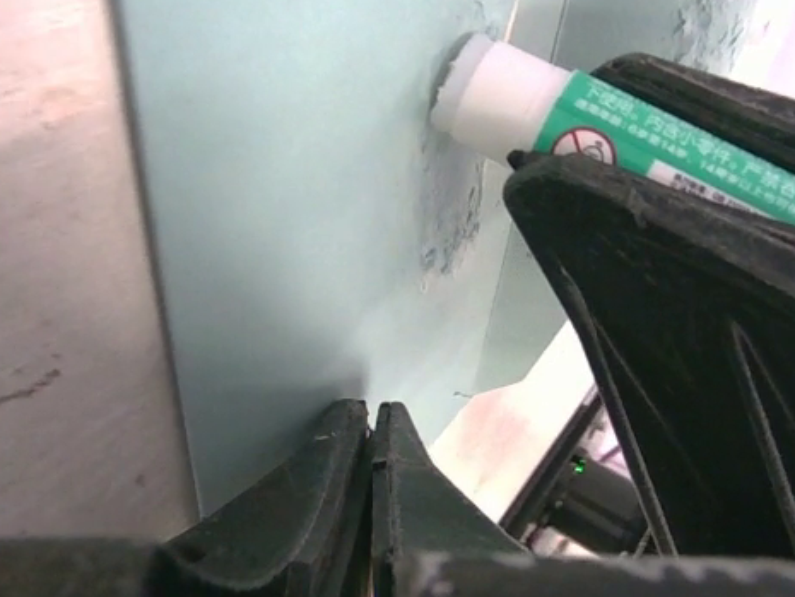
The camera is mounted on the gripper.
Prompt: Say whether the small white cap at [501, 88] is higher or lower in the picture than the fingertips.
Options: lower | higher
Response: higher

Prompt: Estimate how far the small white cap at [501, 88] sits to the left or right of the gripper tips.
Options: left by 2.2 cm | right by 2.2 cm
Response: right by 2.2 cm

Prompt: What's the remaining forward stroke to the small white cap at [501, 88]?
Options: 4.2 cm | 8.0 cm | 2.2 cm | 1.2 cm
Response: 2.2 cm

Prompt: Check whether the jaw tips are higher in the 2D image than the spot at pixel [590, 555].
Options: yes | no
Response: yes

